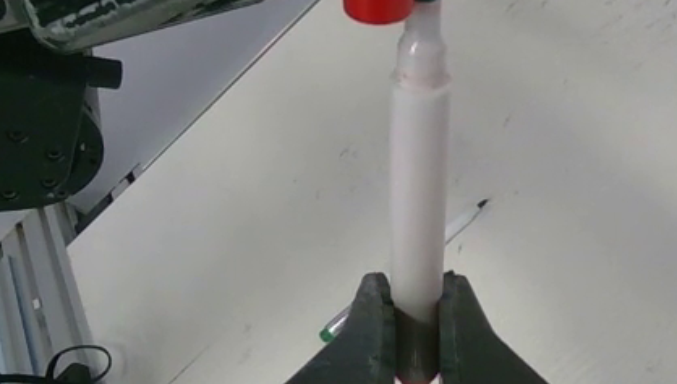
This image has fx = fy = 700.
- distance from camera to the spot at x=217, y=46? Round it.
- 0.70 m
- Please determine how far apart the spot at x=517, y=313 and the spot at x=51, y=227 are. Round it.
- 0.49 m
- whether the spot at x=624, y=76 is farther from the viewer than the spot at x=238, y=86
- no
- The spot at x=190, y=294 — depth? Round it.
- 0.54 m
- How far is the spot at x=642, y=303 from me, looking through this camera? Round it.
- 0.34 m
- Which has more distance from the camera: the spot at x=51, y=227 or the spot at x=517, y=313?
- the spot at x=51, y=227
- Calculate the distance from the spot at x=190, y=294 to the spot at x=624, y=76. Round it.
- 0.34 m
